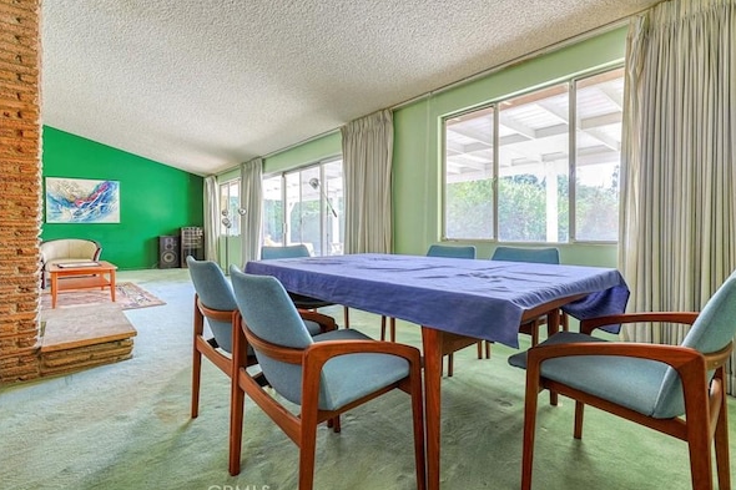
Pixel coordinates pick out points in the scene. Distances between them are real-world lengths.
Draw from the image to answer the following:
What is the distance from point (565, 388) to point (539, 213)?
7.29 feet

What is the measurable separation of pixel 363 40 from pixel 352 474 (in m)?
3.01

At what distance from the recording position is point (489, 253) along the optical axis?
337 cm

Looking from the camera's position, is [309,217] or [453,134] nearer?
[453,134]

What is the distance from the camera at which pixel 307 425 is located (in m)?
0.98

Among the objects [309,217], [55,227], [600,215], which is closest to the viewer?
[600,215]

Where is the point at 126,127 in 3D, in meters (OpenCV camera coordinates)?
(-4.50, -2.19, 6.30)

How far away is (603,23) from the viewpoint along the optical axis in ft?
8.07

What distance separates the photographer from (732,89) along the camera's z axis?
1.99 metres

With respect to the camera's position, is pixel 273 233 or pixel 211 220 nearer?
pixel 273 233

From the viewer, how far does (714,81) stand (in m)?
2.05

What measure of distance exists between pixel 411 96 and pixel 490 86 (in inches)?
36.7

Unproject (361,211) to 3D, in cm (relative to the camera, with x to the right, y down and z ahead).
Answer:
(-9, -45, 453)

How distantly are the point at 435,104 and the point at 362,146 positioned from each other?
1.17 meters

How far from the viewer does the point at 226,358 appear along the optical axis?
146cm

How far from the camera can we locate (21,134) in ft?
6.74

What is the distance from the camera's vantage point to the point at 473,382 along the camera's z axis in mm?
2127

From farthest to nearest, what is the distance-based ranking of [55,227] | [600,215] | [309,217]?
[55,227] → [309,217] → [600,215]

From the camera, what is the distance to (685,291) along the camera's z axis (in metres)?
2.16

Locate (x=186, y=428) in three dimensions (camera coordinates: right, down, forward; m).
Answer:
(-0.85, 0.86, 1.62)

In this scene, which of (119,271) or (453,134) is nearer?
(453,134)

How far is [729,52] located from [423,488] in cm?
287

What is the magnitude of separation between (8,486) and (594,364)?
2.13 meters
